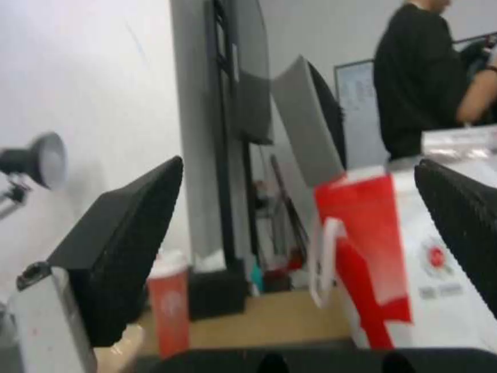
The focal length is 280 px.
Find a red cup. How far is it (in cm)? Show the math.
Location: (166, 282)
Edge pixels: (151, 305), (187, 304)
Size in pixels = sqrt((187 - 151)^2 + (305 - 304)^2) = 36 px
True size: about 7.1 cm
Distance from the camera = focal length * true size / size in pixels = 280 * 7.1 / 36 = 55.2 cm
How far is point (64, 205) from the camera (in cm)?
93.6
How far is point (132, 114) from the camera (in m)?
0.911
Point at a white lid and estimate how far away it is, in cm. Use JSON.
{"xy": [170, 263], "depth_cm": 57.3}
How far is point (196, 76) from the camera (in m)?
1.051
